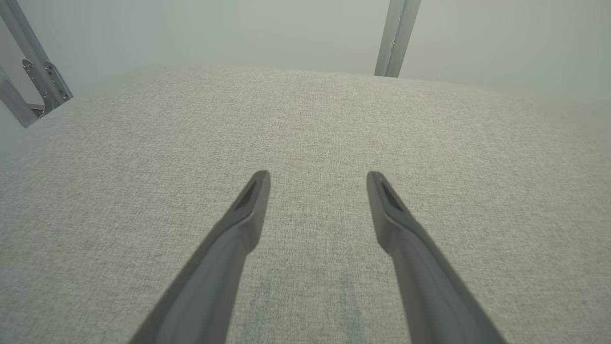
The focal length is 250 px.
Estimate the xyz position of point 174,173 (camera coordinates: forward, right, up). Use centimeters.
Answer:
(20.5, -10.9, -0.1)

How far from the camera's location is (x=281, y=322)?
0.445 ft

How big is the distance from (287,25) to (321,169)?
0.535 metres

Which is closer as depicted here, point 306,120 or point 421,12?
point 306,120

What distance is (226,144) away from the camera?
232 millimetres

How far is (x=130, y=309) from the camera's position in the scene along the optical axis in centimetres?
13.8

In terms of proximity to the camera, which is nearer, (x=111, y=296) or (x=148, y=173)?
(x=111, y=296)

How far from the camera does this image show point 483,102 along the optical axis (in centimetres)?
32.2

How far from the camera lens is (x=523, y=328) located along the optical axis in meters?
0.133

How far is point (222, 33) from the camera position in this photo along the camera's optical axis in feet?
2.033

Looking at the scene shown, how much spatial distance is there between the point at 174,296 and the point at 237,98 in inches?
10.86

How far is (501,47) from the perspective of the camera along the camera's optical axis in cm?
59.4

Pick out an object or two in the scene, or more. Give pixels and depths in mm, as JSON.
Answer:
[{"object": "drilled metal bracket", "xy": [45, 91], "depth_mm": 719}]

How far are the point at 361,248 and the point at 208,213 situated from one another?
11.1 centimetres

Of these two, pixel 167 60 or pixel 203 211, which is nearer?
pixel 203 211

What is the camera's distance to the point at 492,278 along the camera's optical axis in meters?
0.151

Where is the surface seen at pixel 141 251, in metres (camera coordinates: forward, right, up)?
(0.160, -0.106, -0.051)

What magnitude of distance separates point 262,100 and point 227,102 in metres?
0.041
